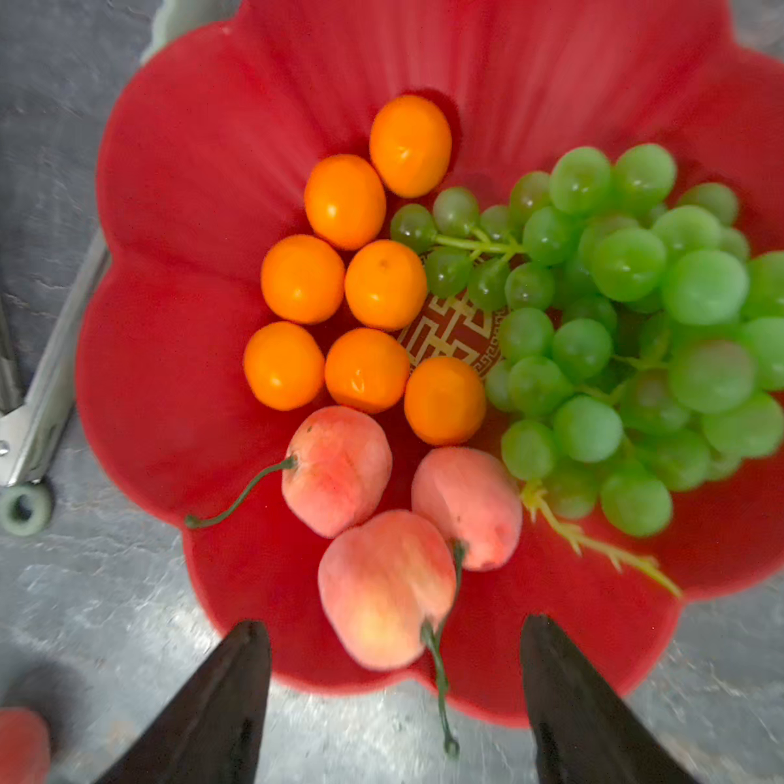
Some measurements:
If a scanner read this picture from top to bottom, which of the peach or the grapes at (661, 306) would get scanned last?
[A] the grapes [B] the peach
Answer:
[B]
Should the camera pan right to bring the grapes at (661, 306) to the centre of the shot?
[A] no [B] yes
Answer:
[B]
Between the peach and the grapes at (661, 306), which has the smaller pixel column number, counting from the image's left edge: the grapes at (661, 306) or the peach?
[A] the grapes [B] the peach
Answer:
[B]
